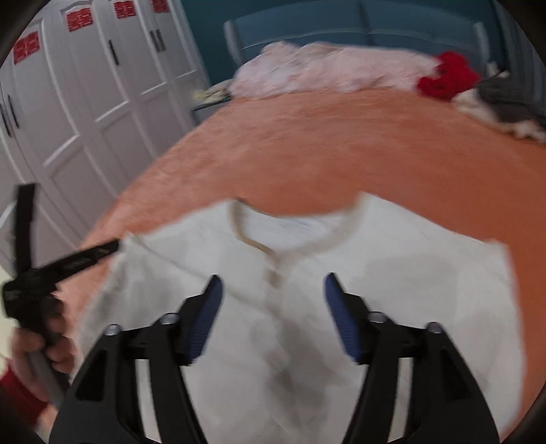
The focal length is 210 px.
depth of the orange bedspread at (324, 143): 42.1 centimeters
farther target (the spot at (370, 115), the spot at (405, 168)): the spot at (370, 115)
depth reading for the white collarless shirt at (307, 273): 20.2 centimeters
